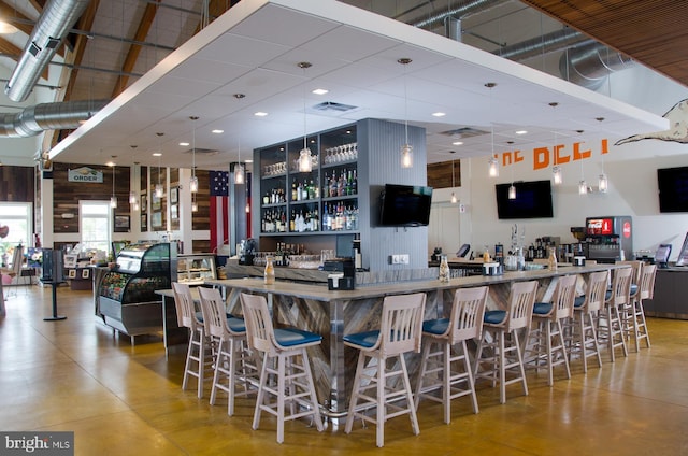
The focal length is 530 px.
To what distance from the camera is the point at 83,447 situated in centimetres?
365

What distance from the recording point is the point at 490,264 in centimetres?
559

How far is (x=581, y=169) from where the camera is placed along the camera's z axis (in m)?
10.5

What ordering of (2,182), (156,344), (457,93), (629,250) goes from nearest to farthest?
(457,93) → (156,344) → (629,250) → (2,182)

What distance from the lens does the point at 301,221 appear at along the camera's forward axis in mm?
7559

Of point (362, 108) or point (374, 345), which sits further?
point (362, 108)

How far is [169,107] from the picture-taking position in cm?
562

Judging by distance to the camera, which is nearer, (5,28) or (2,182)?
(5,28)

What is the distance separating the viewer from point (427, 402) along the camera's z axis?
179 inches

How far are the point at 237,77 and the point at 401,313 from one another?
2.46 m

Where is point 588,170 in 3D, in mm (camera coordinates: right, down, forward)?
(4778, -1124, 10414)

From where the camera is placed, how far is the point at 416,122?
6.52 m

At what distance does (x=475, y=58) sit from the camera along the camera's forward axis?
433 centimetres

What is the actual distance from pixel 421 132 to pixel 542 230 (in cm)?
552

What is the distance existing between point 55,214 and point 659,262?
15736 mm

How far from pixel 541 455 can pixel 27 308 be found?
11.0m

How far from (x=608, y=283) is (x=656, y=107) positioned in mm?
4513

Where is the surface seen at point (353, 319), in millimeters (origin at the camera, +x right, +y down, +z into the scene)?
(73, 735, 4262)

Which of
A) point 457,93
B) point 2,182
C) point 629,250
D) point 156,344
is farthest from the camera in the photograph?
point 2,182

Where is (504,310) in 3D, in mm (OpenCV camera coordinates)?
(1654, 846, 5484)

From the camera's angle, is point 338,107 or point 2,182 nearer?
point 338,107

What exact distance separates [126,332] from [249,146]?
321 centimetres

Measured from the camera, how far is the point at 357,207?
6.66m
